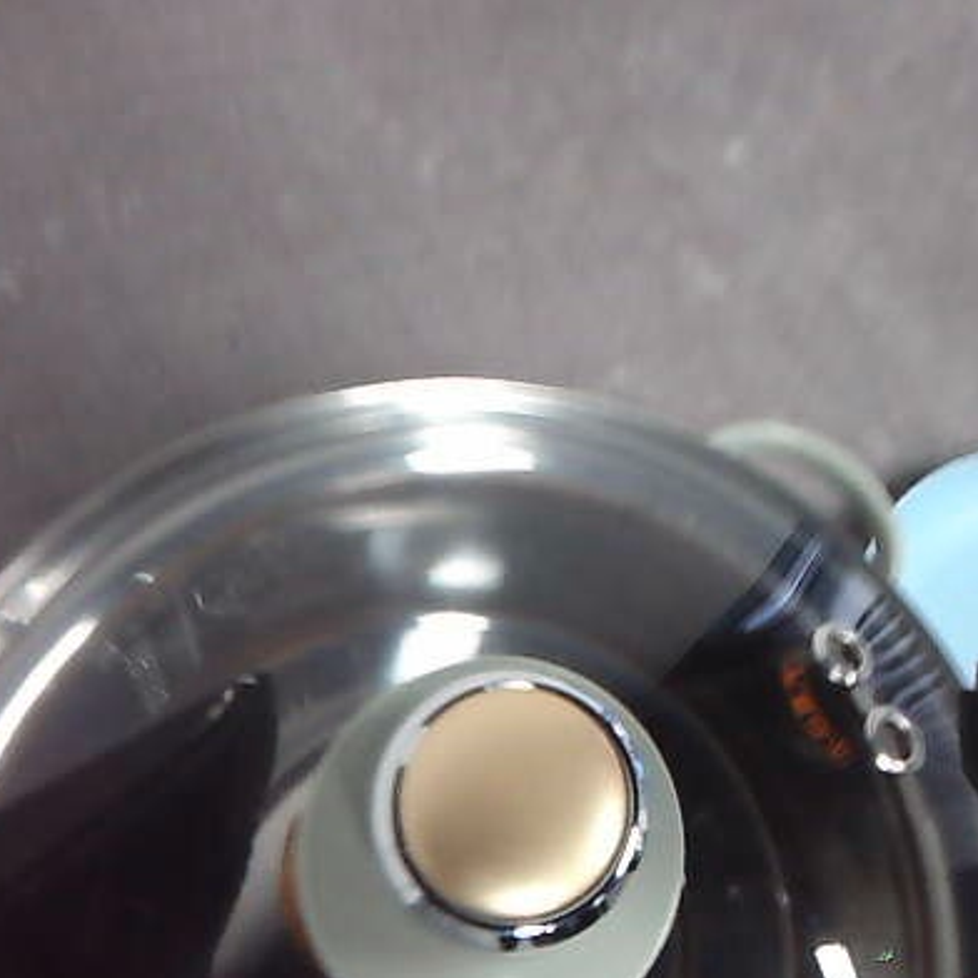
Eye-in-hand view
In this picture, how far from the camera is the lid at (x=345, y=547) in centimetres? Tell me briefly.
Somewhere near 29.2 cm.

Side of the lid at (x=345, y=547) with respect to the end effector: left or right? Tell me briefly.
For the lid at (x=345, y=547), it's left.

